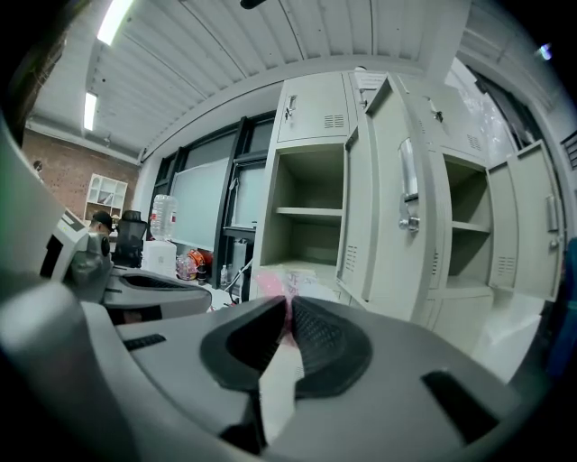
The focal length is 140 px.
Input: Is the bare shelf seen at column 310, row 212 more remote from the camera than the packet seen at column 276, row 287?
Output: Yes
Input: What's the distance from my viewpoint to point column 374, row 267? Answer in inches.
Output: 8.3 in
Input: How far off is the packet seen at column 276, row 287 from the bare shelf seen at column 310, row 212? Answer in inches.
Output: 13.8 in
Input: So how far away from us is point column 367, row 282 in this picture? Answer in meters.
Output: 0.214 m
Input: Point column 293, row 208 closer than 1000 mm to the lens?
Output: Yes
